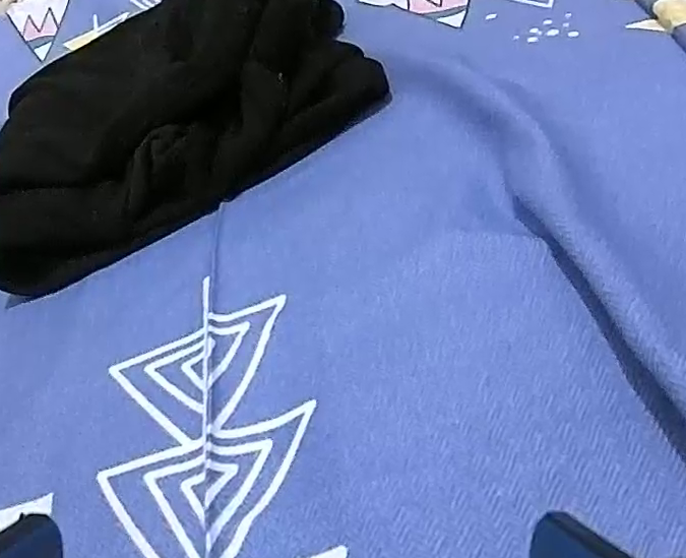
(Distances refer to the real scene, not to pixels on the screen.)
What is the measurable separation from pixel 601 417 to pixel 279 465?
4.04 inches

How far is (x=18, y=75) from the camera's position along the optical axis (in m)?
0.626

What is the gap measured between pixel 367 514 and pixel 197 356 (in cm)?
11.3

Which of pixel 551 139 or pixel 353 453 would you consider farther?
pixel 551 139

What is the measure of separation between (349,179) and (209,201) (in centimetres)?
7.7

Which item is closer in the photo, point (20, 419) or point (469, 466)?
point (469, 466)

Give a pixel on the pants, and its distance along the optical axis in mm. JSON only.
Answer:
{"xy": [179, 116], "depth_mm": 380}

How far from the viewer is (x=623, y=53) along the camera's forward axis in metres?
0.347

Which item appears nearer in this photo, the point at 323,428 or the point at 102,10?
the point at 323,428

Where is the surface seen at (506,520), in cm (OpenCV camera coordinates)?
(4.5, 6.5, 19.8)

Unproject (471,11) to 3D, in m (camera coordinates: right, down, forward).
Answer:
(0.080, -0.166, 0.447)

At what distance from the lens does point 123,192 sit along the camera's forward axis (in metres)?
0.383

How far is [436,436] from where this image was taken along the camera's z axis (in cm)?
22.6

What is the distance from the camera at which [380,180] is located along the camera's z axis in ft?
1.109

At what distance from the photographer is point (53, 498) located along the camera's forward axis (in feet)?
0.875

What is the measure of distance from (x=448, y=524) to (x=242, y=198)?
21.9cm

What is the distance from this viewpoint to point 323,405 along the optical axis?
9.95 inches

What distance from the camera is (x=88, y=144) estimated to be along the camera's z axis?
0.384 metres
